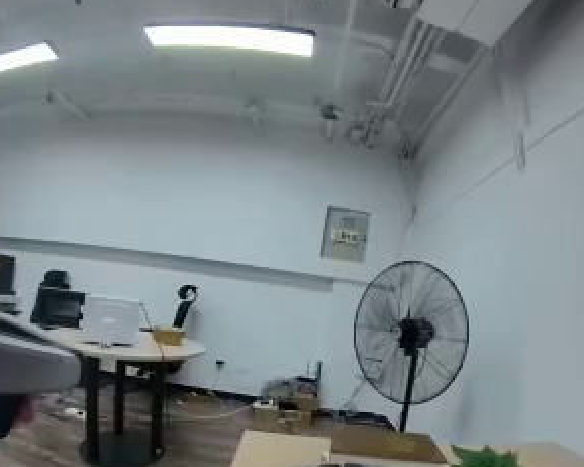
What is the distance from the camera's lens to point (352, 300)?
9.578 ft

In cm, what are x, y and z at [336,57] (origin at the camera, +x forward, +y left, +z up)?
(246.2, -32.3, 145.5)

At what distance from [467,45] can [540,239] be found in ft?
5.489

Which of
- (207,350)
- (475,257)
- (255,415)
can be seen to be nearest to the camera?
(475,257)

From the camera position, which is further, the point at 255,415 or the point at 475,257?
the point at 255,415

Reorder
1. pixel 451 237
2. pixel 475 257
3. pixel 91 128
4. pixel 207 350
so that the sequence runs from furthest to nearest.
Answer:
1. pixel 91 128
2. pixel 207 350
3. pixel 451 237
4. pixel 475 257

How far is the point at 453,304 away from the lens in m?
1.309

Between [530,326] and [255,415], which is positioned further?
[255,415]

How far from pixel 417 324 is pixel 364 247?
5.261 feet

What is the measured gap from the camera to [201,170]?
322.1 centimetres

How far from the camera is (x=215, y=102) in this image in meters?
3.116

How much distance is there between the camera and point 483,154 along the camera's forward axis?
6.044 ft

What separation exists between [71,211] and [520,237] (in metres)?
4.049

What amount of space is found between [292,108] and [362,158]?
0.872 metres

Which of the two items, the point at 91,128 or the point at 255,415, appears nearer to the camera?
the point at 255,415

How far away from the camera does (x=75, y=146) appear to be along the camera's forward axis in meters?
3.360

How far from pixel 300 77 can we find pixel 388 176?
1.298 m

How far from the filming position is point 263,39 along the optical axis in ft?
6.515

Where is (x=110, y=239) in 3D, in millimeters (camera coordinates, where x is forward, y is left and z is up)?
(3100, 1909, 9)

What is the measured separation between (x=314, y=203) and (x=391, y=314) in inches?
70.15

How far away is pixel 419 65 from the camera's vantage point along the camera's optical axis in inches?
86.58

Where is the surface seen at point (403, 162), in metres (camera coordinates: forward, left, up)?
(3.199, -1.158, 0.791)

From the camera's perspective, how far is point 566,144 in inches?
42.43
